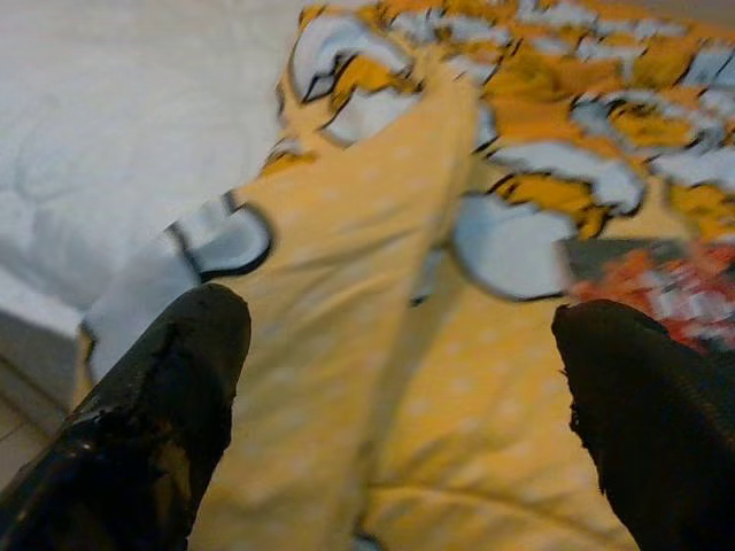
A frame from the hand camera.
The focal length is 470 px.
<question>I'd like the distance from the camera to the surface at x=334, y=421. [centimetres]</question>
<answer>about 25.0 centimetres</answer>
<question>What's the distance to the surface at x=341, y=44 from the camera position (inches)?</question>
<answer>about 19.7 inches</answer>
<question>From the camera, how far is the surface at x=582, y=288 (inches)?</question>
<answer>about 13.0 inches</answer>
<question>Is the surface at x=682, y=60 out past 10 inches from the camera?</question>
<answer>yes</answer>
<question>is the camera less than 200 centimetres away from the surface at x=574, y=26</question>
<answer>yes</answer>
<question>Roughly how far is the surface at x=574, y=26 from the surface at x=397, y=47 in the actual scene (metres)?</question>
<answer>about 0.559 metres</answer>
